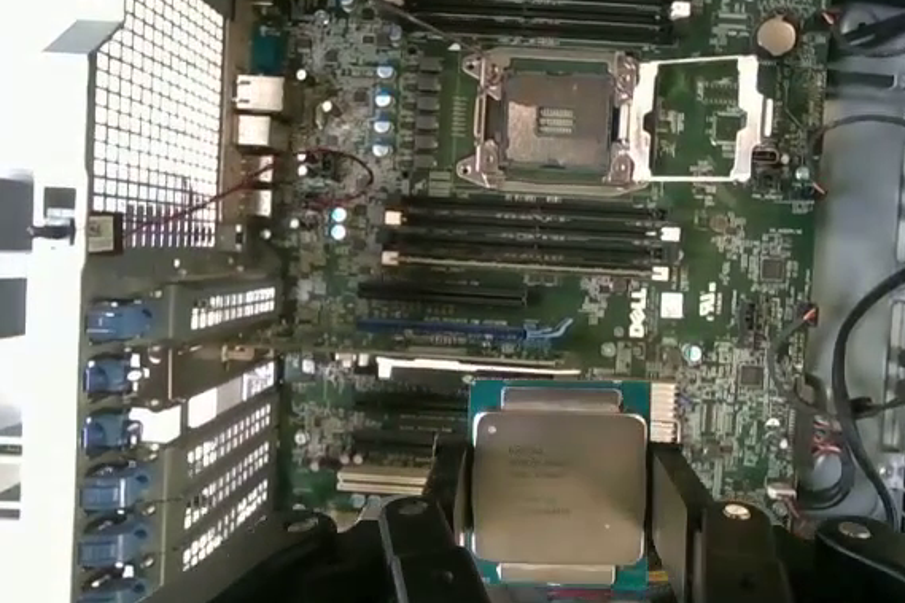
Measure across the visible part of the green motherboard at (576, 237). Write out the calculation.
Physical size ≈ 28.4 cm
Opposite edges: (287, 228), (812, 245)
Size in pixels = √((812 - 287)² + (245 - 228)²) = 525 px
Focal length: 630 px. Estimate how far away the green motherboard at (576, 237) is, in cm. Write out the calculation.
Depth = focal length × physical size / size in pixels = 630 × 28.4 / 525 = 34.1 cm
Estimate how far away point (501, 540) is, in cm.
15.6
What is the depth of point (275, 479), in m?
0.343
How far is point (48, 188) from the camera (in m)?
0.191
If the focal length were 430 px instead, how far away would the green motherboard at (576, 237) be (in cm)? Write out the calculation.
Depth = focal length × physical size / size in pixels = 430 × 28.4 / 525 = 23.3 cm
